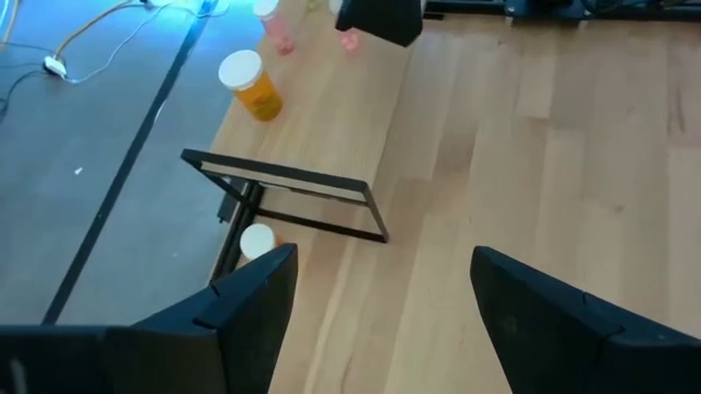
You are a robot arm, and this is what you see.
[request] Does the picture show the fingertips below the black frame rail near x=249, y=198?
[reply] yes
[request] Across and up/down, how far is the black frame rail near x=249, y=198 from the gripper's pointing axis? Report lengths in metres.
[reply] 0.164 meters to the left, then 0.119 meters down
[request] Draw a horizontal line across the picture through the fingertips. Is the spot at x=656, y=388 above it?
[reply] no
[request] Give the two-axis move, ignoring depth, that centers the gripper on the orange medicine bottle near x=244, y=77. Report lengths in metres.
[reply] 0.120 meters to the left, then 0.051 meters up
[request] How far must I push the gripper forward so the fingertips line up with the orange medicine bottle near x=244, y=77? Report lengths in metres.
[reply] 0.278 meters
